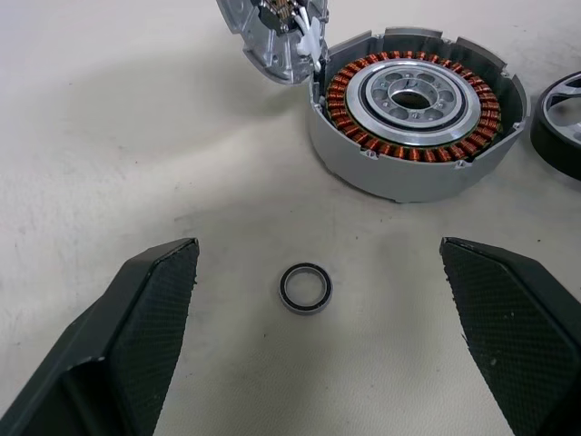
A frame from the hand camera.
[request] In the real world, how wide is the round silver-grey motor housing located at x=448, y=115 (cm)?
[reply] ~9.0 cm
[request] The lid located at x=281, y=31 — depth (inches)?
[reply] ~5.6 in
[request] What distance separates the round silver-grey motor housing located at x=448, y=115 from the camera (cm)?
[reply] ~15.0 cm
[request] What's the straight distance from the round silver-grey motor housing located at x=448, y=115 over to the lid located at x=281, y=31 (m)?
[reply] ~0.078 m
